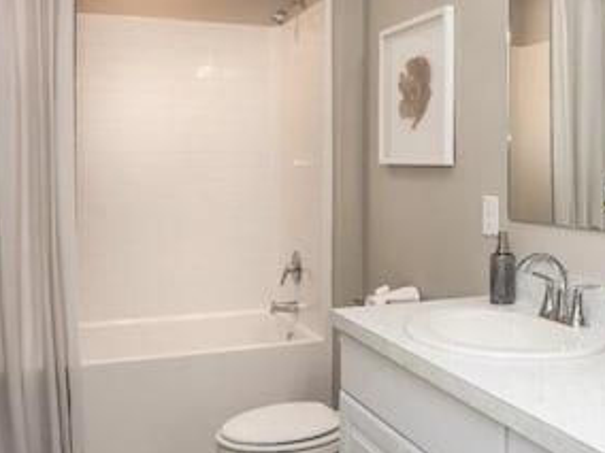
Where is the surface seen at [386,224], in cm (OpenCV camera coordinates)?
(35, -1, 291)

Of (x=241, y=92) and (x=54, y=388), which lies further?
(x=241, y=92)

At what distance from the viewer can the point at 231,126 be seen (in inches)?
158

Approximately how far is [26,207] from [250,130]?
1512 millimetres

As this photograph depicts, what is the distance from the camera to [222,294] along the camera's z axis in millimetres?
4055

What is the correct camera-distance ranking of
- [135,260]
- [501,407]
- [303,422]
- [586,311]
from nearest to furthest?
[501,407], [586,311], [303,422], [135,260]

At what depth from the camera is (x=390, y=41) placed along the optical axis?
2760mm

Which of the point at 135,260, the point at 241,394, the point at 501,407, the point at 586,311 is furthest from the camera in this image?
the point at 135,260

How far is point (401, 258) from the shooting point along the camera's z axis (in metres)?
2.78

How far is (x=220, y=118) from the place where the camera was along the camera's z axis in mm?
3990

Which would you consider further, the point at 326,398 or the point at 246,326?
the point at 246,326

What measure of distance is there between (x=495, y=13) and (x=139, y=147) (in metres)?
2.30

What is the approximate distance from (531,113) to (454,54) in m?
0.45

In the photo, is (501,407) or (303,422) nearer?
(501,407)

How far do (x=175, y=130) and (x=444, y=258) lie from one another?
1.98 meters

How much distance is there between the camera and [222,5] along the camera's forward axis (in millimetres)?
3914

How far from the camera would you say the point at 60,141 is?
2.84 metres

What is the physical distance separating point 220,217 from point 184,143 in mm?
453

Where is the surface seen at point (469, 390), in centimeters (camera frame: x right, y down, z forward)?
(31, 30, 130)

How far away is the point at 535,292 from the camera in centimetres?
197

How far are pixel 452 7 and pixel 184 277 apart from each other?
89.0 inches

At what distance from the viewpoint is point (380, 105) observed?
2859 millimetres

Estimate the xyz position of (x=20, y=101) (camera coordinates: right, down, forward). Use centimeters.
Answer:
(-106, -48, 278)
